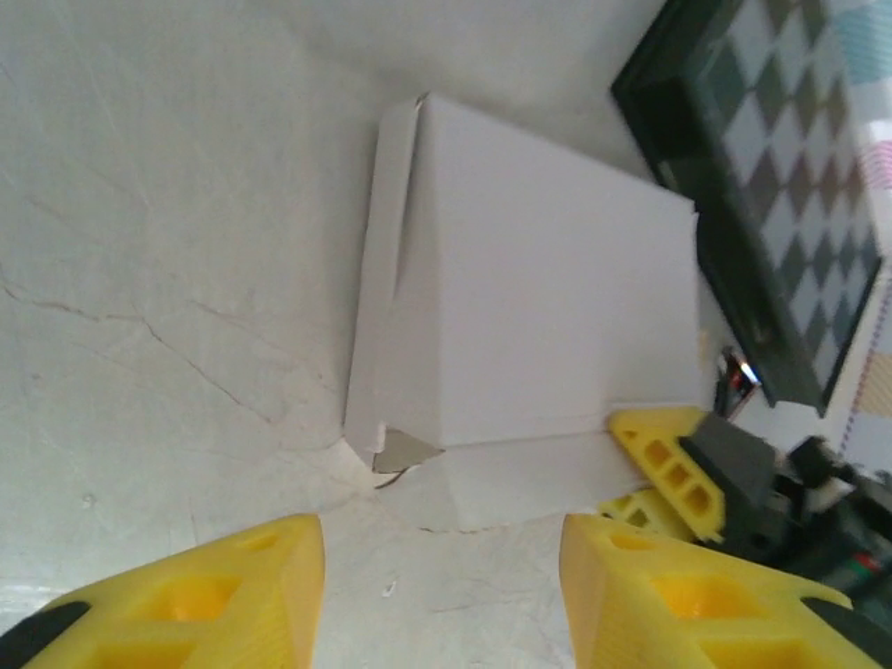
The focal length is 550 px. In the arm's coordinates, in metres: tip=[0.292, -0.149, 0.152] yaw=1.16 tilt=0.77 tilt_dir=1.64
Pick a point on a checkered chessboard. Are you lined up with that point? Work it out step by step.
Checkered chessboard: at (772, 80)
Where the gripper would land, going straight down: (198, 404)
Gap right in the picture ≈ 0.333 m
Gap up in the picture ≈ 0.160 m
Picture right, in the arm's axes = (cos(yaw), sin(yaw)) = (cos(1.16), sin(1.16)) = (0.399, 0.917)
Picture up, in the arm's axes = (-sin(yaw), cos(yaw)) = (-0.917, 0.399)
Move = gap right * picture right + gap up * picture up = 0.333 * (0.399, 0.917) + 0.160 * (-0.917, 0.399) = (-0.014, 0.369) m
New position = tip + move = (0.292, -0.149) + (-0.014, 0.369) = (0.278, 0.220) m
Distance to move = sqrt((-0.014)^2 + 0.369^2) = 0.369 m
Lined up (within 0.02 m)? 0.369 >= 0.02, so no
